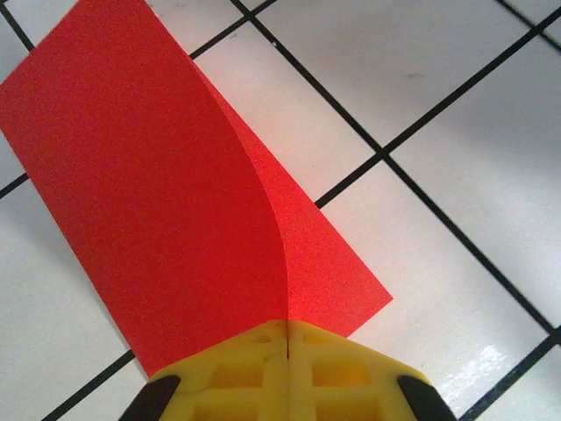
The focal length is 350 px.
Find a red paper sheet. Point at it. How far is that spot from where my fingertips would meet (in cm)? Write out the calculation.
Where the fingertips would meet: at (284, 338), depth ≈ 9.4 cm
Red paper sheet: at (199, 243), depth ≈ 14.9 cm
Ahead = object depth - fingertip depth = 14.9 - 9.4 = 5.5 cm
Right of the fingertips ≈ -3.5 cm
Down from the fingertips ≈ -2.1 cm
Distance = √(ahead² + right² + down²) = √(5.5² + (-3.5)² + (-2.1)²) = 6.8 cm
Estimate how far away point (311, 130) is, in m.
0.162
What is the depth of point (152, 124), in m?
0.162
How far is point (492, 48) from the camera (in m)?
0.166
